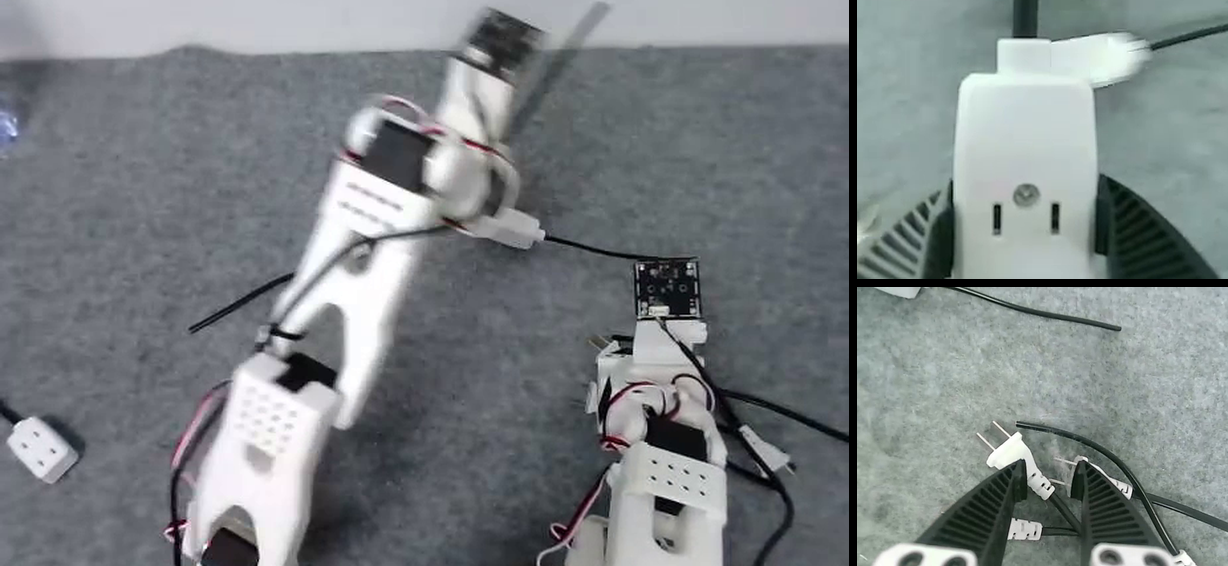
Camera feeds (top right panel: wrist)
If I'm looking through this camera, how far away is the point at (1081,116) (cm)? 12.0
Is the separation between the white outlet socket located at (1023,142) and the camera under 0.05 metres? No
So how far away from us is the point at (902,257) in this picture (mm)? 99
